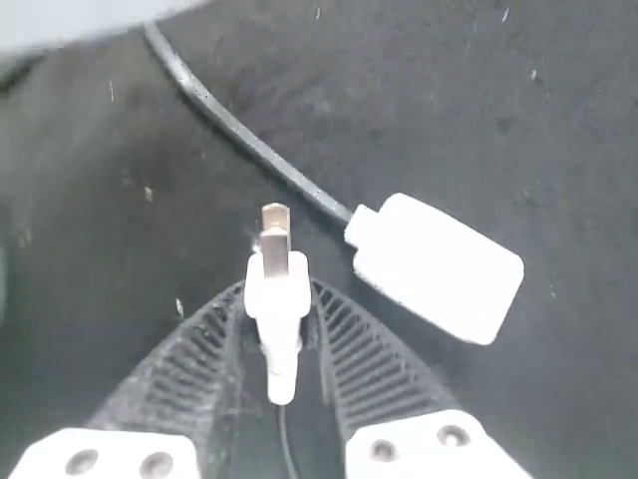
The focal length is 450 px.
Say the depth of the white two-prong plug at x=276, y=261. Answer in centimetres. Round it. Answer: 12 centimetres, roughly.
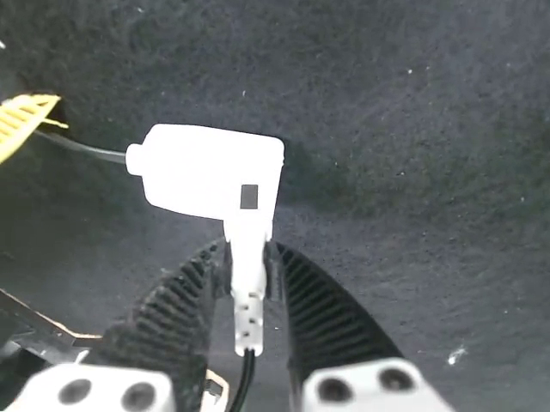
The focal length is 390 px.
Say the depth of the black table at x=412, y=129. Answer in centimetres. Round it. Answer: 13 centimetres, roughly.
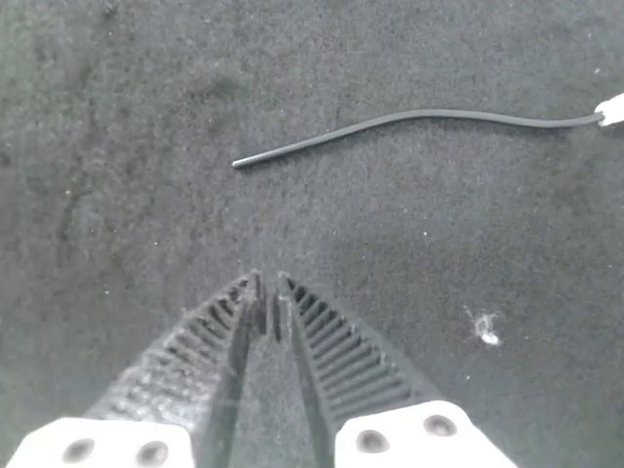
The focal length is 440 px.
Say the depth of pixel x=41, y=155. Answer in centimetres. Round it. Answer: 17 centimetres, roughly.
